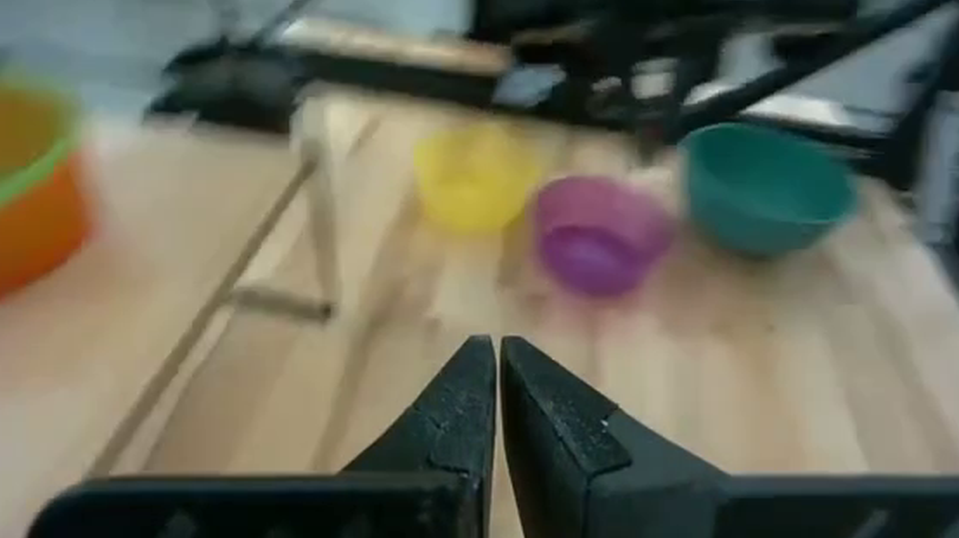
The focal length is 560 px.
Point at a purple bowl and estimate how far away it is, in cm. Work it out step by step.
Position in the image: (601, 222)
Opposite edges: (535, 210), (654, 260)
Apparent span = √((654 − 535)² + (260 − 210)²) = 129 px
Real span ≈ 11.1 cm
Distance = focal length × real span ÷ apparent span = 560 × 11.1 ÷ 129 = 48.2 cm
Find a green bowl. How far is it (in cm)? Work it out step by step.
Position in the image: (771, 185)
Opposite edges: (686, 189), (854, 189)
Apparent span = 854 − 686 = 168 px
Real span ≈ 15.0 cm
Distance = focal length × real span ÷ apparent span = 560 × 15.0 ÷ 168 = 50.0 cm
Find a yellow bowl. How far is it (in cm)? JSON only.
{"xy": [478, 163], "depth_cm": 59.3}
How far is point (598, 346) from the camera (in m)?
0.428
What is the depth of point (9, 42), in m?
2.566
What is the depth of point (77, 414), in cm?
20.1
